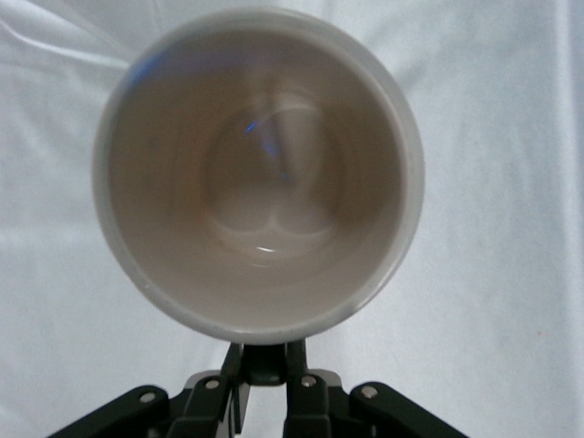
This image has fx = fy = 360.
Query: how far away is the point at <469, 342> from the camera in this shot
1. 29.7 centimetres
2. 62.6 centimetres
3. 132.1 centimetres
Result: 1. 29.7 centimetres
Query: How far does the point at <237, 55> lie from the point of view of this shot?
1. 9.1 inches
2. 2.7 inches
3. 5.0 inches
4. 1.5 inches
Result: 3. 5.0 inches
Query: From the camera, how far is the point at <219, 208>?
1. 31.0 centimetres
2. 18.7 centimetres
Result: 2. 18.7 centimetres
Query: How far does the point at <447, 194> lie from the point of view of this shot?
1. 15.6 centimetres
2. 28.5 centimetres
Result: 2. 28.5 centimetres
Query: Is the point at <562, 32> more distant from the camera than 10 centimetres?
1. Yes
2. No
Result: 1. Yes
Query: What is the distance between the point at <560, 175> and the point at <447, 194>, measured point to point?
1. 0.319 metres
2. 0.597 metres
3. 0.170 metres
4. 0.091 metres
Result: 4. 0.091 metres
